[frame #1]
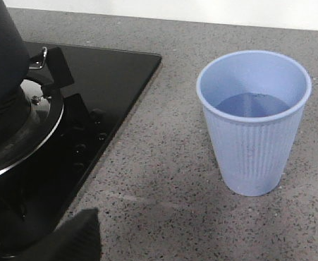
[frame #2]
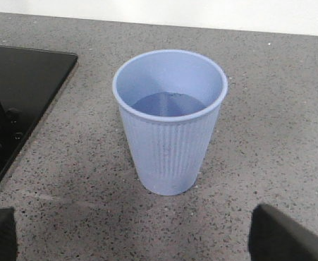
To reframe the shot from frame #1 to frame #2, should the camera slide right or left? right
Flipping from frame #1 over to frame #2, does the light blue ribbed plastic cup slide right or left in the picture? left
